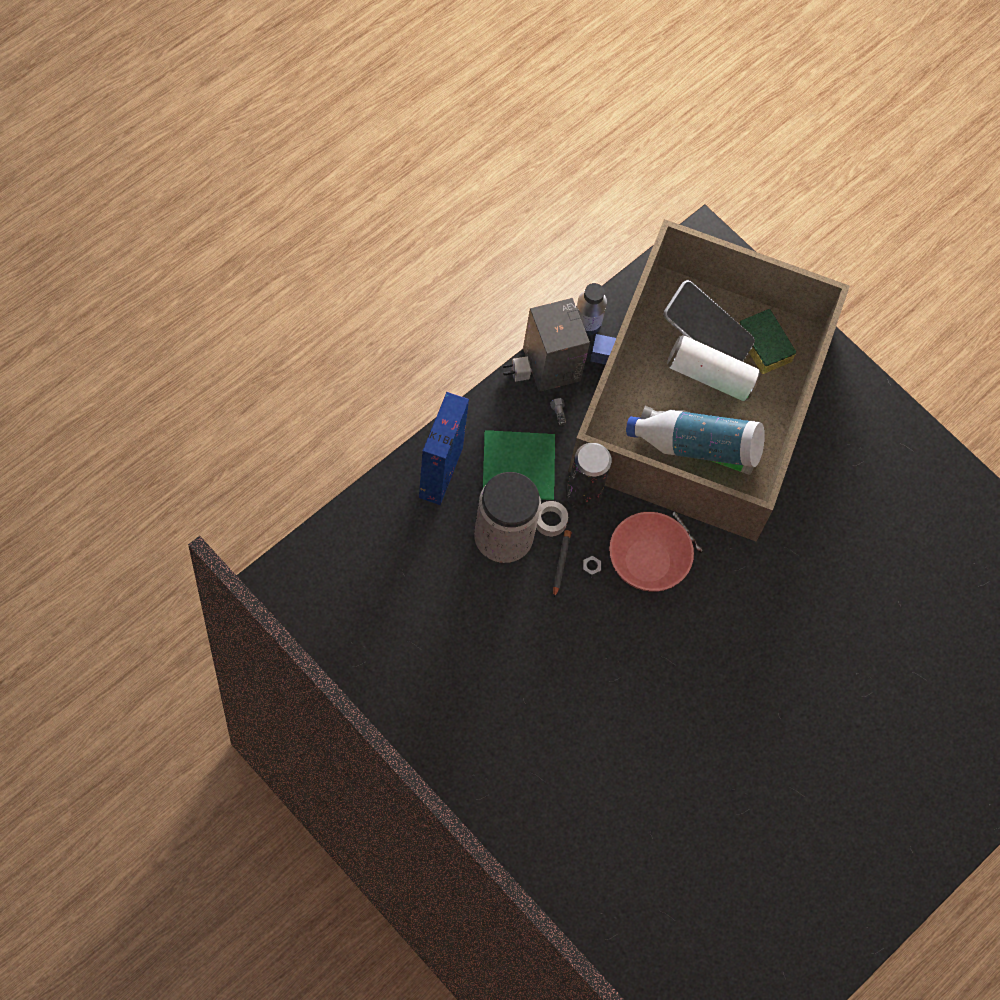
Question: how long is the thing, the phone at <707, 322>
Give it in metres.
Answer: 0.15 m.

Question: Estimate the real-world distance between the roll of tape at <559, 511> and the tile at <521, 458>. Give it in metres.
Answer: approx 0.10 m

